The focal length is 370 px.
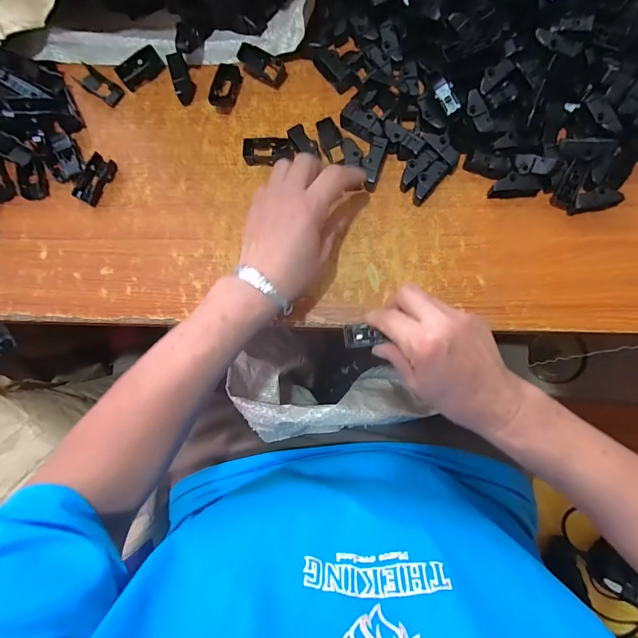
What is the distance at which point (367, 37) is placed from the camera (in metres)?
0.395

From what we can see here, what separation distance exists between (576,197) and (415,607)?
0.372 m

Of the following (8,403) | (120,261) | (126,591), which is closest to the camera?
(126,591)

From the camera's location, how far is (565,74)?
0.340 meters

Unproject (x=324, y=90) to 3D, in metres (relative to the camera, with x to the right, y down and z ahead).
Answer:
(0.006, -0.252, 0.406)

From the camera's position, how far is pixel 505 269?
363 millimetres

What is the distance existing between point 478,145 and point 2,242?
518 mm

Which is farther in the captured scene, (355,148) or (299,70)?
(299,70)

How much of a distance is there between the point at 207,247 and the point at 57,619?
0.306 m

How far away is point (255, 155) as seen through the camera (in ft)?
1.287

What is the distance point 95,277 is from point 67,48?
0.898 ft

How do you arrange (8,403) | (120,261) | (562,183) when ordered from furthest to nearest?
(8,403) > (120,261) > (562,183)

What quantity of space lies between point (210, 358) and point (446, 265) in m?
0.244

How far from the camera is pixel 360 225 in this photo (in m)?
0.381

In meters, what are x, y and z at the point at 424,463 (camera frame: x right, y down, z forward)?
(0.115, 0.156, 0.397)

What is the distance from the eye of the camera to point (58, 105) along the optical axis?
40.4cm

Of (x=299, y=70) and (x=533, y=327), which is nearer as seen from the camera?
(x=533, y=327)

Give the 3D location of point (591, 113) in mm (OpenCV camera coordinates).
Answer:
(258, -194, 347)

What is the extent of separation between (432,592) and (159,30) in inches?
24.12

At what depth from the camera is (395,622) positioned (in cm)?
21.0

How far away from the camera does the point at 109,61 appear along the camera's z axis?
417 mm

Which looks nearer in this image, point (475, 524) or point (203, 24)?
point (475, 524)

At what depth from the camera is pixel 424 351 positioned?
0.900 ft
